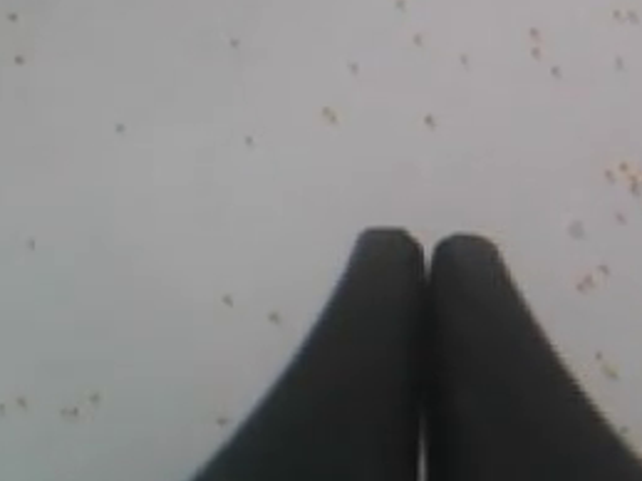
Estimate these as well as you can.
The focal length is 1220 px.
range to pixel (477,229): 23.3 centimetres
pixel (492,323) camera depth: 10.6 centimetres
camera-to-pixel (26,400) distance: 24.9 centimetres
range to pixel (239,330): 24.1 centimetres
